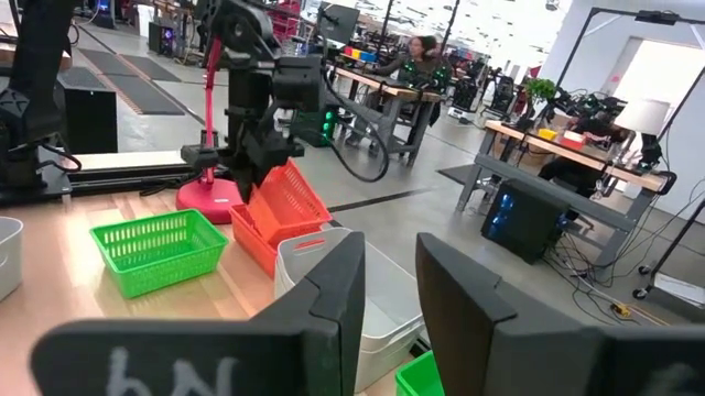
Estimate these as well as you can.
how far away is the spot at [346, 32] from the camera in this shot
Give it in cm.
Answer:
Maybe 446.2 cm.
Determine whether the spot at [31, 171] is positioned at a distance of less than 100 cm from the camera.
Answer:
yes
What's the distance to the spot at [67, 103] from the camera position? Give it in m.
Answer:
Depth: 1.913 m.
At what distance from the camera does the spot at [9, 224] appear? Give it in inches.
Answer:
16.8 in or so.
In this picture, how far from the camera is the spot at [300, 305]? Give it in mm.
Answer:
It's 65 mm away.
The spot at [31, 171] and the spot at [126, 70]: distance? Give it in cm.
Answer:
That's roughly 506.0 cm.
